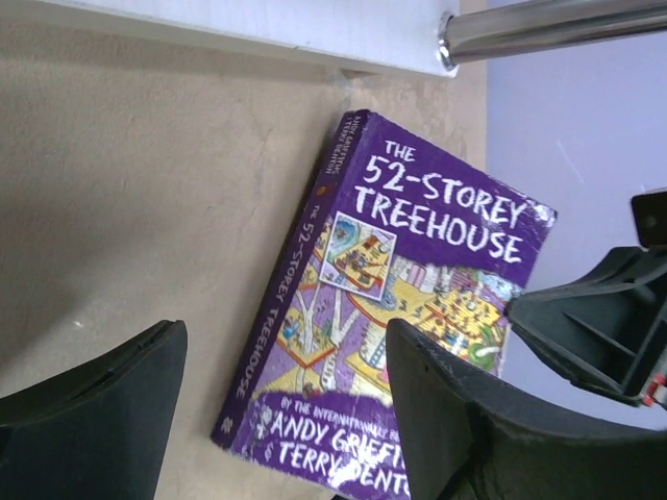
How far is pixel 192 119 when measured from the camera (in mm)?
188

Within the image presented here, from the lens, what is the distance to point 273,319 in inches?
8.79

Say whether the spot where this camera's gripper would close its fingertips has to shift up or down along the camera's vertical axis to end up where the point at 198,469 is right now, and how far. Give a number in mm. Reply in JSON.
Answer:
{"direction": "down", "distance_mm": 77}

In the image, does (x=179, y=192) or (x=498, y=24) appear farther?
(x=498, y=24)

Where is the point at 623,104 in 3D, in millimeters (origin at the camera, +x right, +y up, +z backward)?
(321, 161, -512)

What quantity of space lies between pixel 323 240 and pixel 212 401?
0.10 metres

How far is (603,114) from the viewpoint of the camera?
0.52m

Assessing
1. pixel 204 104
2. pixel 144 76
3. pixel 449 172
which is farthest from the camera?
pixel 449 172

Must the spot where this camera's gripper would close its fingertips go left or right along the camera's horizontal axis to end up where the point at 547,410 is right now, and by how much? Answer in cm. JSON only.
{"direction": "right", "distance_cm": 5.3}

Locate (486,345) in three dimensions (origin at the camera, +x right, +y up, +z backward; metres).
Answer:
(0.087, -0.055, -0.262)

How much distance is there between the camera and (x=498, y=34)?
0.772ft

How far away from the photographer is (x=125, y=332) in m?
0.17

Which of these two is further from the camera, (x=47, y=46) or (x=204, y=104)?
(x=204, y=104)

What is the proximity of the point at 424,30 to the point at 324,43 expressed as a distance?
0.10 m

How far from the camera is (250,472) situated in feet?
0.79

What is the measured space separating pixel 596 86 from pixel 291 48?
0.50 m

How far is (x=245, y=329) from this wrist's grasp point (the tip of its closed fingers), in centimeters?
8.6

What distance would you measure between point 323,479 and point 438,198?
16.4cm

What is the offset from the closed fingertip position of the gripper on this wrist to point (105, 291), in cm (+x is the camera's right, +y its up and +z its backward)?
(-6.8, 1.1, -1.3)

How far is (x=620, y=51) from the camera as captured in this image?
19.75 inches

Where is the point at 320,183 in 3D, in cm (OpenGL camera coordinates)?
(-0.8, 3.7, -24.9)

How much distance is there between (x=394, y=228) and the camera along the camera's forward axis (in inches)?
9.97

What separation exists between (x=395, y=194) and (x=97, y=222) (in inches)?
6.20

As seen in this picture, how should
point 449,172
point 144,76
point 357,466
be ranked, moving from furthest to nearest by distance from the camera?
point 449,172, point 357,466, point 144,76

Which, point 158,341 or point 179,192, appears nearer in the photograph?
point 158,341

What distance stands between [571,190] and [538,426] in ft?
1.86

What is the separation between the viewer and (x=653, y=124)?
50.3cm
